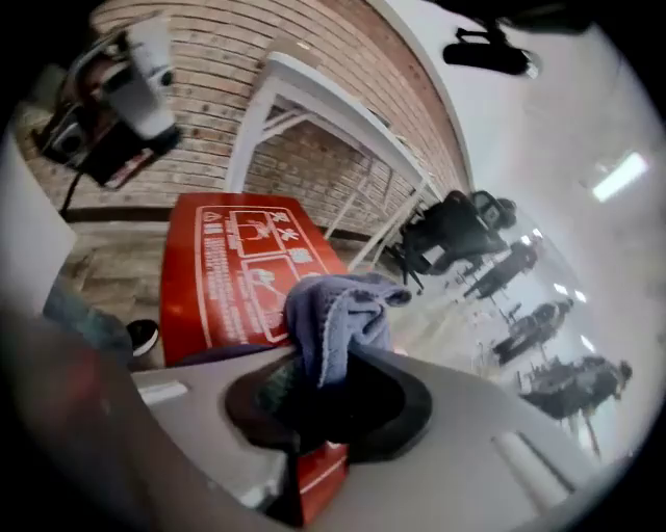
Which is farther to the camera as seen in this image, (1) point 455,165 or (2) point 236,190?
(1) point 455,165

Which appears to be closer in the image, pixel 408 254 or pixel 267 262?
pixel 267 262

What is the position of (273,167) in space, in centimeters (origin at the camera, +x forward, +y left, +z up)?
(75.6, 33.8, 54.3)

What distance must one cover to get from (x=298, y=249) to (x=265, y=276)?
5.7cm

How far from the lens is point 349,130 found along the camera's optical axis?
0.341 meters

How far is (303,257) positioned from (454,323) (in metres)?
2.149

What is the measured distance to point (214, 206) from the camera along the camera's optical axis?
0.547 ft

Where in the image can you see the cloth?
(338, 311)

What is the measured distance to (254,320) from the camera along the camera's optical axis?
4.27 inches

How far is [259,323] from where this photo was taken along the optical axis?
0.109m

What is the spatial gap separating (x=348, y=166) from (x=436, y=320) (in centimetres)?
160.7

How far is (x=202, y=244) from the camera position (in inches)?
5.00

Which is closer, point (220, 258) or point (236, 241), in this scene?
point (220, 258)

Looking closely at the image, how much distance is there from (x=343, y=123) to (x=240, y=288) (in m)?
0.443

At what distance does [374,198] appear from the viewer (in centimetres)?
129.9

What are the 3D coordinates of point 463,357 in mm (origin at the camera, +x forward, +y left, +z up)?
(1178, -1298, -930)

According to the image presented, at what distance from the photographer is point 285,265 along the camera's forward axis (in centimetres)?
15.9

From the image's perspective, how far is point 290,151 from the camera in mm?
725
